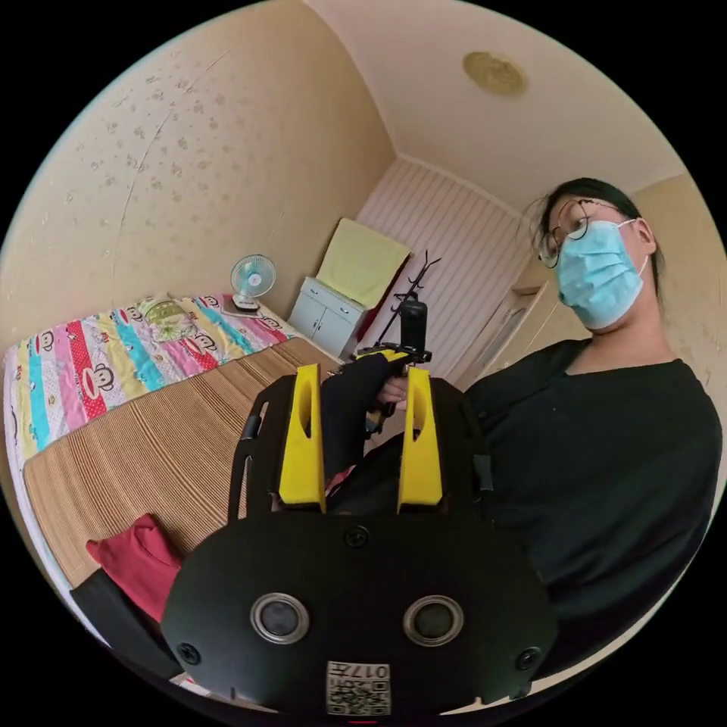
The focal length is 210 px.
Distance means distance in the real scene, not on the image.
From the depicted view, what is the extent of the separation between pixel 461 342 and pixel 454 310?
1.268ft

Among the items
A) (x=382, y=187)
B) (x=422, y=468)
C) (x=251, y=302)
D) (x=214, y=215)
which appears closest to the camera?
(x=422, y=468)

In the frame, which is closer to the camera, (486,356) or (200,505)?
(200,505)

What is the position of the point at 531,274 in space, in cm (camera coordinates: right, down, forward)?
(165.2, -96.6, 165.6)

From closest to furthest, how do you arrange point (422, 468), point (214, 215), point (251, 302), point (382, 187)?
point (422, 468)
point (214, 215)
point (251, 302)
point (382, 187)

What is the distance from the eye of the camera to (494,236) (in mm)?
1869

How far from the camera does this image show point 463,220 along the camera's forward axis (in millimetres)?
1903

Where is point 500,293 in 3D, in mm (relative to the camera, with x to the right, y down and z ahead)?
(1487, -862, 2047)

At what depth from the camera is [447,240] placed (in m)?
2.022

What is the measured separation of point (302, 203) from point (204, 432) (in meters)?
1.815

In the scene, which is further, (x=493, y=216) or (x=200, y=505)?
(x=493, y=216)

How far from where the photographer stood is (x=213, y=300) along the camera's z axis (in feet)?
4.089

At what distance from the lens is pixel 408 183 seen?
6.270ft

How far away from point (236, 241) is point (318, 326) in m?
1.295

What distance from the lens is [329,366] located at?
1.325 metres

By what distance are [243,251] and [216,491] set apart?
5.094 feet

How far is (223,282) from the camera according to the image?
1.291 meters

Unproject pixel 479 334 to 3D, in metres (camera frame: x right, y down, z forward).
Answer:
(1.282, -0.410, 2.241)

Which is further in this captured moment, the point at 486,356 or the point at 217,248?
the point at 486,356

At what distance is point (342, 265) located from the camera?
7.197 feet

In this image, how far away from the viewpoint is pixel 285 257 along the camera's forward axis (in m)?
1.706

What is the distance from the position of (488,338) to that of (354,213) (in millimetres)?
2104

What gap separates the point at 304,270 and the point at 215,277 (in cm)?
105.4
